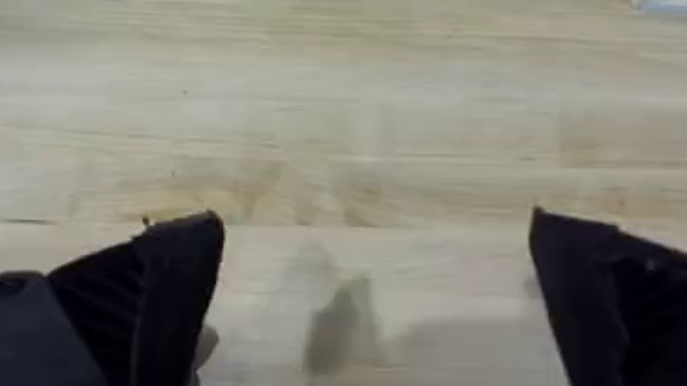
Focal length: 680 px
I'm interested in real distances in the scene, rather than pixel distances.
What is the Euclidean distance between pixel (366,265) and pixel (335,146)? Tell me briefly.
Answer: Roughly 8.7 cm.
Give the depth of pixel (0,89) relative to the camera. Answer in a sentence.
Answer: The camera is 49.4 cm from pixel (0,89).
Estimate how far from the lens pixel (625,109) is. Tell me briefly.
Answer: Roughly 47.7 cm.
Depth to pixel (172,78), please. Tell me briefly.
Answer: Somewhere near 49.3 cm.
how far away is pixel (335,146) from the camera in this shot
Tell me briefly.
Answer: Close to 47.5 cm.
